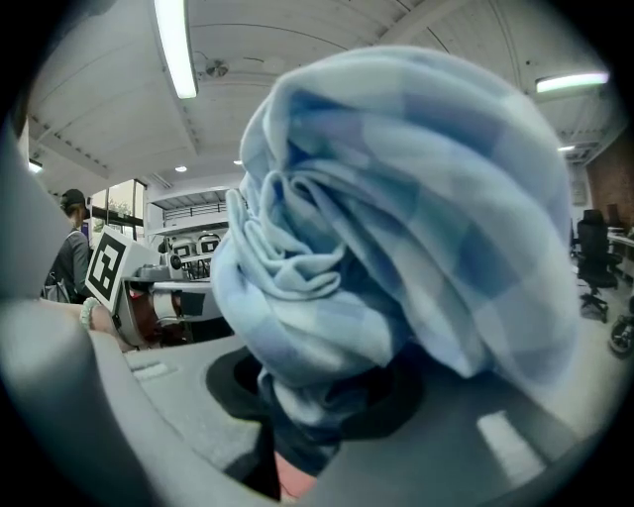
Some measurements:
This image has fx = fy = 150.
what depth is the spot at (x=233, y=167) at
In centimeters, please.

245.7

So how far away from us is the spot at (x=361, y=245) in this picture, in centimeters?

6.5

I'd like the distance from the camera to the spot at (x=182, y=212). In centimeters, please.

205.6

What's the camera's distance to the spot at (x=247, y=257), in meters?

0.071

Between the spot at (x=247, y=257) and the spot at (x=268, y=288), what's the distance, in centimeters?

1.9

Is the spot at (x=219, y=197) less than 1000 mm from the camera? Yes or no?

No

